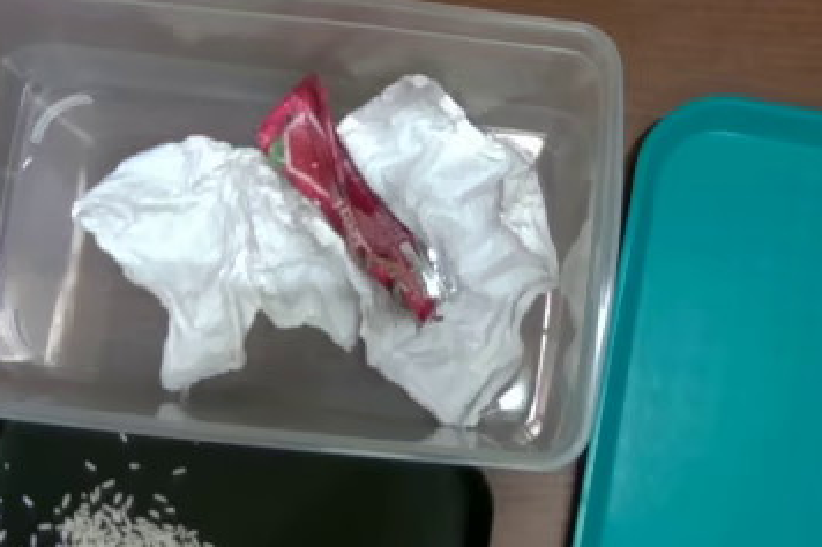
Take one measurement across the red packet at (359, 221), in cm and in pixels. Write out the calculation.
Actual size ≈ 12.7 cm
Opposite edges: (282, 102), (424, 321)
Apparent size = √((424 − 282)² + (321 − 102)²) = 261 px
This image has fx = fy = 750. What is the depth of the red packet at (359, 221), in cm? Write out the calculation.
Depth = focal length × actual size ÷ apparent size = 750 × 12.7 ÷ 261 = 36.5 cm
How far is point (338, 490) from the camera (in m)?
0.394
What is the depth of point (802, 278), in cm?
40.9
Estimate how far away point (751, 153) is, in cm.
41.4
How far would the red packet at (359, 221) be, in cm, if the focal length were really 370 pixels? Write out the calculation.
Depth = focal length × actual size ÷ apparent size = 370 × 12.7 ÷ 261 = 18.0 cm
